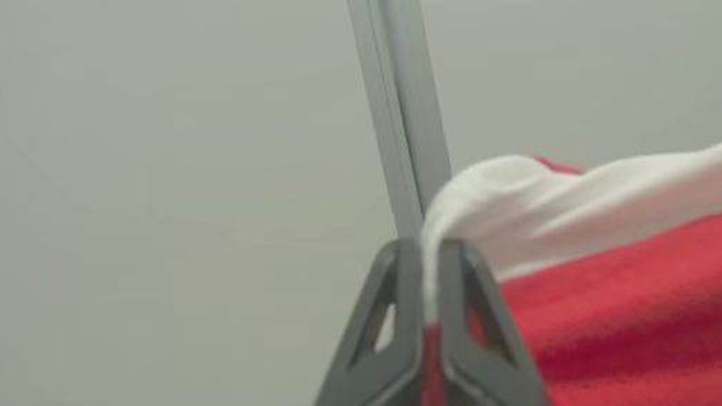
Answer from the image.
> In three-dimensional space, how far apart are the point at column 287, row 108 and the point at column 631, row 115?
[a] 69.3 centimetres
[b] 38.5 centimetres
b
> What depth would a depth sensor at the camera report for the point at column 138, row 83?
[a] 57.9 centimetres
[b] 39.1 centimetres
a
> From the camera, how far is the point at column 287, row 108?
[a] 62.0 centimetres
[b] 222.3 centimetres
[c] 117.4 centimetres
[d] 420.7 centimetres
a
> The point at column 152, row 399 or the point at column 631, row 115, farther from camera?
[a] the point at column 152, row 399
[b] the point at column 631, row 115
b
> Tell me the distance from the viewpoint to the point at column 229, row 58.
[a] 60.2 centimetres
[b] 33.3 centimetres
a
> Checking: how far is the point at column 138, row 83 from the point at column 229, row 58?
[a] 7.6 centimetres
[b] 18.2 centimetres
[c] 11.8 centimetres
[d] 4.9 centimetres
a
